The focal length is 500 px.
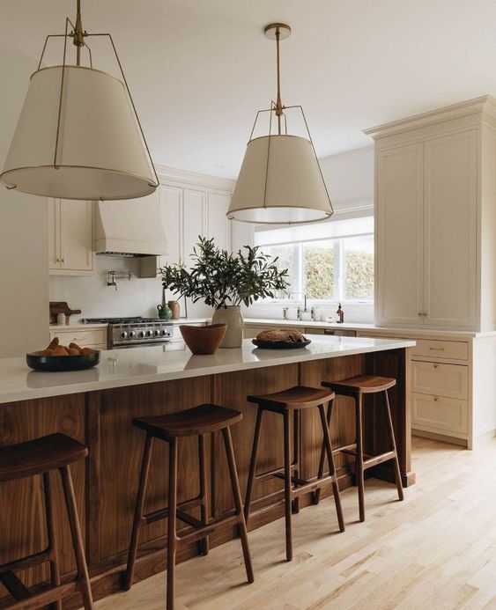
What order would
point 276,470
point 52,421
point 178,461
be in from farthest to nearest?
point 276,470, point 178,461, point 52,421

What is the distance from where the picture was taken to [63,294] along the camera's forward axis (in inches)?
209

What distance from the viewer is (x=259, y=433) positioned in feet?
8.30

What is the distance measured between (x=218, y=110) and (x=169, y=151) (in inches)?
48.6

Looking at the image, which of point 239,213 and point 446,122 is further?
point 446,122

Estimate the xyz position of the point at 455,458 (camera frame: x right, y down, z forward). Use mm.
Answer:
(1531, 1134, 3734)

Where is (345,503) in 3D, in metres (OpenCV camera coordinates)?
(0.57, 1.15, 2.94)

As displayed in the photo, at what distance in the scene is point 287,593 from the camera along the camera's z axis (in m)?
2.05

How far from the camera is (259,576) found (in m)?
2.18

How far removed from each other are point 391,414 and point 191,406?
1555 millimetres

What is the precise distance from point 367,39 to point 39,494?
3.01 m

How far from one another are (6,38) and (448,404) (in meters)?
4.04

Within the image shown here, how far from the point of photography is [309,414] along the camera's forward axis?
2.95 m

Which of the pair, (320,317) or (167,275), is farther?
(320,317)

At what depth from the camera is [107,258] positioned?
565 centimetres

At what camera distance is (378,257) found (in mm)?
4711

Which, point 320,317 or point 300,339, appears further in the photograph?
point 320,317

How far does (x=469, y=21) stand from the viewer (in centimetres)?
288

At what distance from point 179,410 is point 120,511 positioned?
19.2 inches

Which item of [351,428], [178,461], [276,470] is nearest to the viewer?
[178,461]

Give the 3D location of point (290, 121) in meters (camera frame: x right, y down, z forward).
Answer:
(0.37, -1.62, 4.47)

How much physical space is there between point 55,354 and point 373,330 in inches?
123

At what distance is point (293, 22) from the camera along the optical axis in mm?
2879
